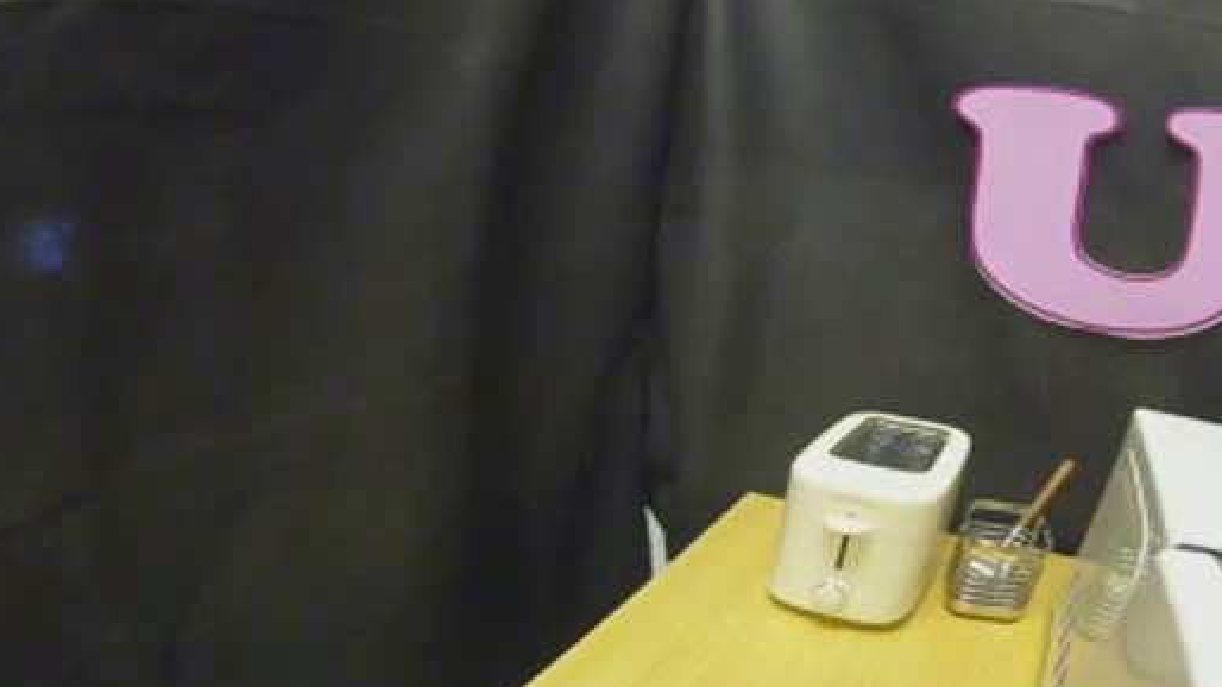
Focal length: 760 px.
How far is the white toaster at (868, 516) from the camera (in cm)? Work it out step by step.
Physical size ≈ 13.5 cm
Opposite edges: (783, 495), (942, 535)
Apparent size = √((942 - 783)² + (535 - 495)²) = 164 px
Distance from the camera = focal length · physical size / apparent size = 760 · 13.5 / 164 = 62.6 cm
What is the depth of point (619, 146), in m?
0.738
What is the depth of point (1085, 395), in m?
0.693
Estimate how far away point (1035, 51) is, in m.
0.605
